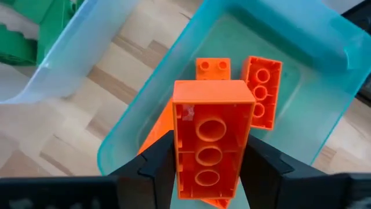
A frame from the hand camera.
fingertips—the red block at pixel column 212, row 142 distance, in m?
0.024 m.

